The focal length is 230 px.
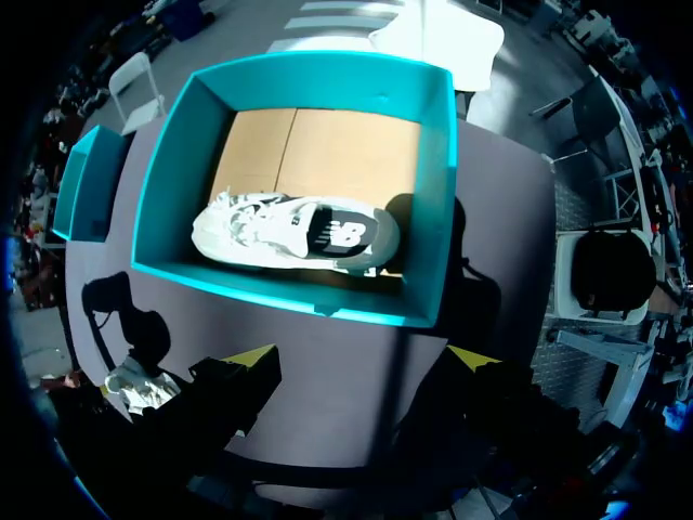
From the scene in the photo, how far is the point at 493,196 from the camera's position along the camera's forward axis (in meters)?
0.332

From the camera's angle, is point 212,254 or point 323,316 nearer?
point 212,254

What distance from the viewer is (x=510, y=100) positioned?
1114 millimetres

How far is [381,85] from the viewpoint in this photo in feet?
0.785

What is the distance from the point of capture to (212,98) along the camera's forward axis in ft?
0.797

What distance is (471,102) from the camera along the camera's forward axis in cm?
111.3

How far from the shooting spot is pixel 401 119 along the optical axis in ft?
1.039

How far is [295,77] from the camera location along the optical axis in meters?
0.229

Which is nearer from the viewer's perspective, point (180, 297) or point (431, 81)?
point (431, 81)

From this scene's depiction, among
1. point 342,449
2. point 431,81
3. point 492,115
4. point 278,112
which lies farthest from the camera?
point 492,115

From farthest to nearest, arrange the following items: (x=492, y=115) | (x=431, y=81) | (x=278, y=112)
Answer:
(x=492, y=115)
(x=278, y=112)
(x=431, y=81)

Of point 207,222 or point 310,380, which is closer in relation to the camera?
point 207,222

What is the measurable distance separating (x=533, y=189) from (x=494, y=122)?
4.147 feet

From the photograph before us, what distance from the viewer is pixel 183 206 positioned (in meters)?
0.271

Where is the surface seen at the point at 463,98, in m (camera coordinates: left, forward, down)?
(-0.651, 1.054, -1.075)

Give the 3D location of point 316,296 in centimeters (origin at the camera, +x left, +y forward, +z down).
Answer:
(4.6, 23.0, 3.0)

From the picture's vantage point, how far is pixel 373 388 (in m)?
0.335

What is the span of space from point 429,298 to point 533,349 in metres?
0.348

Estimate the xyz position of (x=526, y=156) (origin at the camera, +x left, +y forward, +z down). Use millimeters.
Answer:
(-332, 331, -222)

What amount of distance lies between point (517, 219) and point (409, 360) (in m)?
0.308

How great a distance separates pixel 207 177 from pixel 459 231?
43.5 centimetres

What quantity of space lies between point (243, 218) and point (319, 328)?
192 mm

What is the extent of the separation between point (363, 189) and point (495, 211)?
22.6 cm
